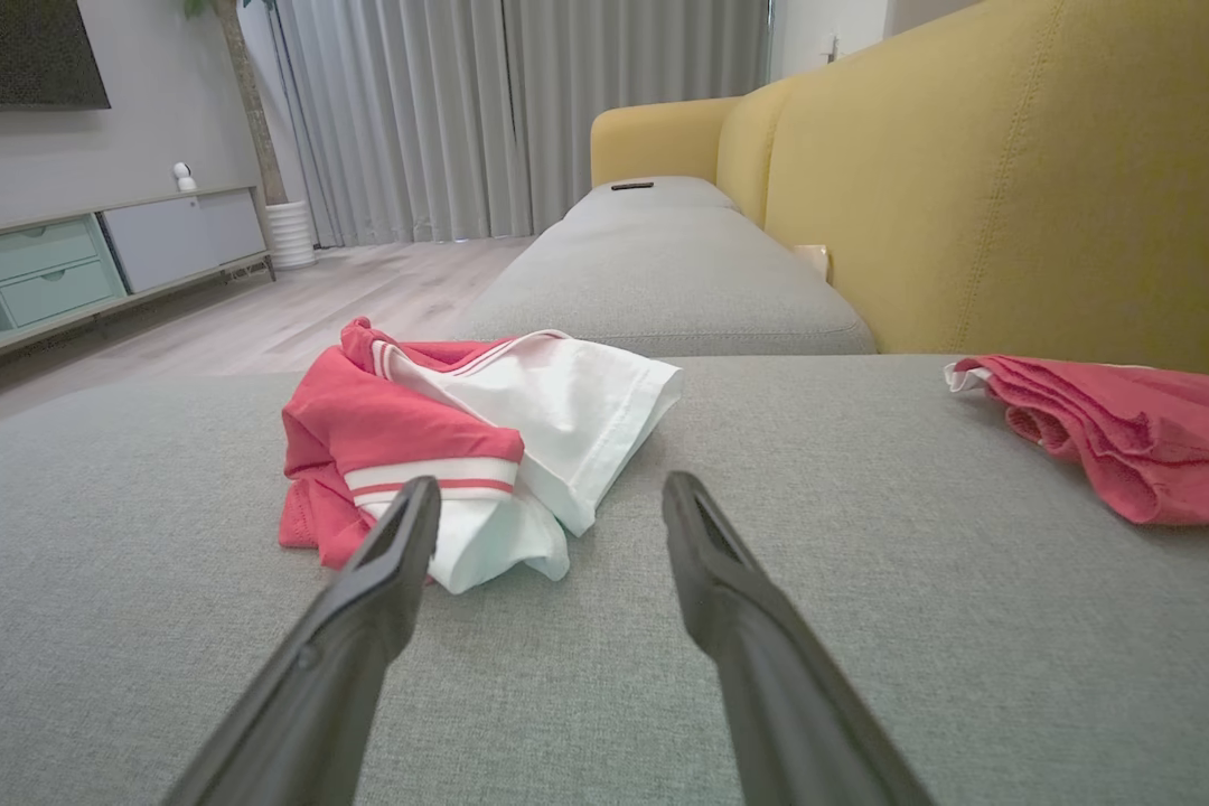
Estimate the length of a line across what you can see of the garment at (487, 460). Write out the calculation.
Real size ≈ 17.8 cm
Opposite edges: (287, 448), (621, 469)
Size in pixels = sqrt((621 - 287)^2 + (469 - 448)^2) = 335 px
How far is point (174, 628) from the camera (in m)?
0.241
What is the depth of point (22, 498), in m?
0.348
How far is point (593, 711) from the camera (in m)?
0.193
